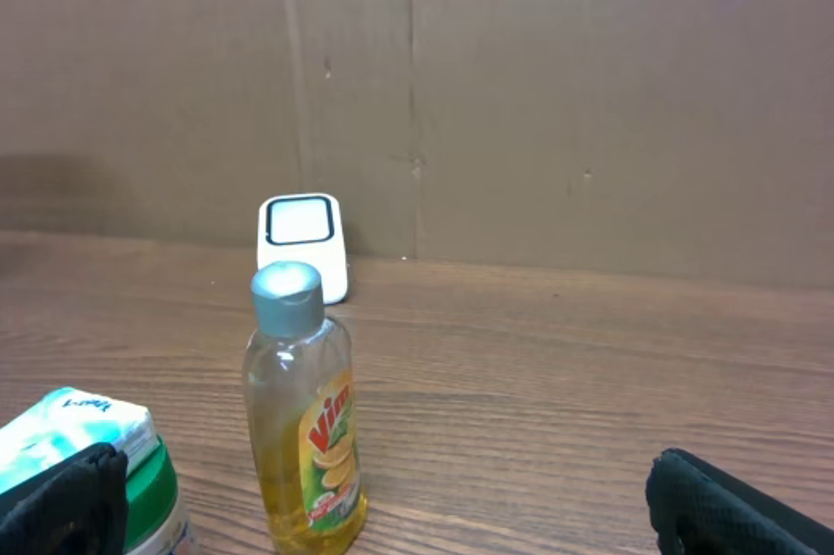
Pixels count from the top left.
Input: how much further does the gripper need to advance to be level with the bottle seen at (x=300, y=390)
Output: ~0.120 m.
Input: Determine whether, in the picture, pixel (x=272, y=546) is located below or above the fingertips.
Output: Below.
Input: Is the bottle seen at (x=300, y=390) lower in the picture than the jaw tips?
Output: No.
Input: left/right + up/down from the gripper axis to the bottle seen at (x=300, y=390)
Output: 0.047 m left; 0.070 m down.
